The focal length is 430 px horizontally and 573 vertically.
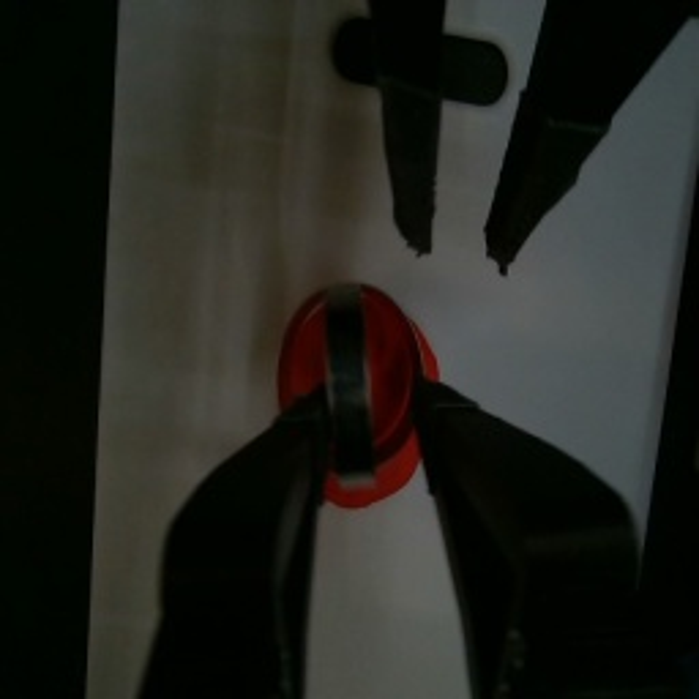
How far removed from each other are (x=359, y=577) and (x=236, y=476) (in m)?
0.15

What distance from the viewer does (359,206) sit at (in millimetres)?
208

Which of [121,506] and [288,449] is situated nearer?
[288,449]

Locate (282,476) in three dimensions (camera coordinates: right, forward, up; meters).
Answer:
(-0.014, 0.087, -0.019)

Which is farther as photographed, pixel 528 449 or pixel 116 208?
pixel 116 208

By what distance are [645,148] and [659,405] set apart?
98mm

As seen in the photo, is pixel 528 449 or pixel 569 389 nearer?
pixel 528 449

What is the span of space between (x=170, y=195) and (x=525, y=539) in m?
0.19

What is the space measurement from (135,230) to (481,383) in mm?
180

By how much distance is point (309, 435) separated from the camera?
0.10m

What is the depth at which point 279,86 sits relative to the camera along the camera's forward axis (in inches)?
7.98

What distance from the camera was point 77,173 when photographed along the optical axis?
0.20 metres

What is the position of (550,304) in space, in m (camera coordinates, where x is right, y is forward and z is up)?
(0.102, 0.215, 0.017)

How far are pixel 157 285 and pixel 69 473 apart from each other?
0.277 ft

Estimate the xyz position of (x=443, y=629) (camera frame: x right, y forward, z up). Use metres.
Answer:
(0.050, 0.225, -0.111)

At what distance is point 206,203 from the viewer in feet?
0.68

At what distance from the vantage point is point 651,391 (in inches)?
8.67

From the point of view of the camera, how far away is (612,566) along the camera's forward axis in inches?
2.78

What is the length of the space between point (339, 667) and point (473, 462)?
0.17m

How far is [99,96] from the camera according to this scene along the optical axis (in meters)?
0.20

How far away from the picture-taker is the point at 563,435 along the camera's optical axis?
22.0cm
